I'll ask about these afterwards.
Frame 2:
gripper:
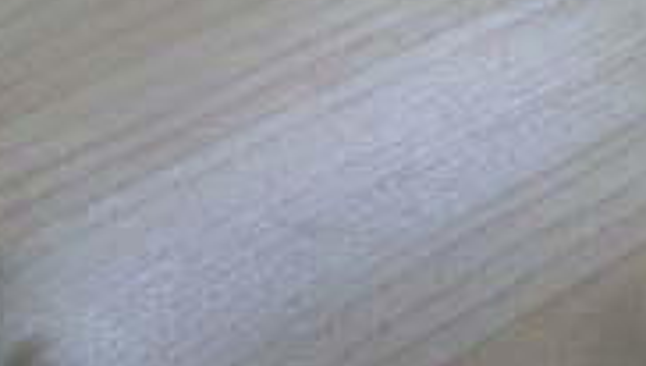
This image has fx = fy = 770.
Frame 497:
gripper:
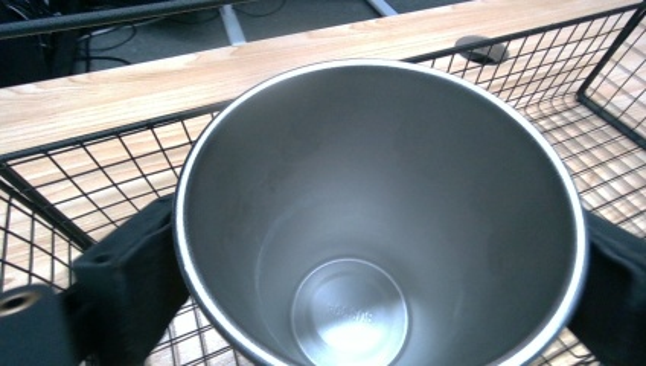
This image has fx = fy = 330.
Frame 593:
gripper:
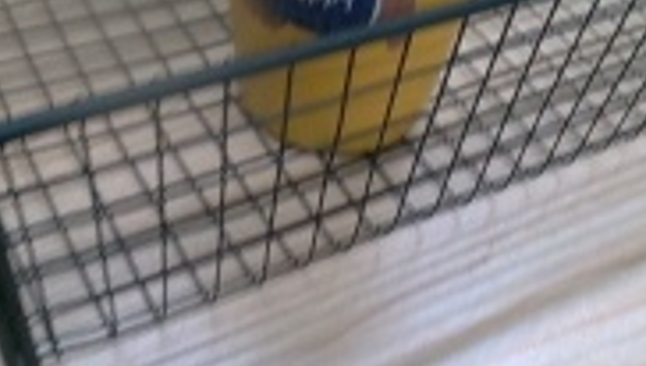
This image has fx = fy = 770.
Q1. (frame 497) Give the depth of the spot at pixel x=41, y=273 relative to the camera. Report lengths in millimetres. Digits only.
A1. 172

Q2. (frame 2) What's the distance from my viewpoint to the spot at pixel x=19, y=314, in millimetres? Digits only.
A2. 99

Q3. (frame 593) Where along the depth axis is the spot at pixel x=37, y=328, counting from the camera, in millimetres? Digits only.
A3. 179

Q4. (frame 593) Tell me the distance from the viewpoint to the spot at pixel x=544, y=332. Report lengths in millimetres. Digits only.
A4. 200

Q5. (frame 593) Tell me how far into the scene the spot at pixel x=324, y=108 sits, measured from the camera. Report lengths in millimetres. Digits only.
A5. 209

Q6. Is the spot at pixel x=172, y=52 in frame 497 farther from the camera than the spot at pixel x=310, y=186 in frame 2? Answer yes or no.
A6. Yes

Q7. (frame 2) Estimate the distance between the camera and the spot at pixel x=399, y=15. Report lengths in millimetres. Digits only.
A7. 128

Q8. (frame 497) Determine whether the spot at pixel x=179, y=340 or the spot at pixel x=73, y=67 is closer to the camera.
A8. spot at pixel x=179, y=340

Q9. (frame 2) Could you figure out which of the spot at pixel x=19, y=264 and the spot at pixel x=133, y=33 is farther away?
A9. spot at pixel x=133, y=33

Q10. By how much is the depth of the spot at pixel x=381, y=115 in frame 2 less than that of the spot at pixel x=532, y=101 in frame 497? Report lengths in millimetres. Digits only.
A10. 147

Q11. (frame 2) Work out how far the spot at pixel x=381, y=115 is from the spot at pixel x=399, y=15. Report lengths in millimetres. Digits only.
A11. 20

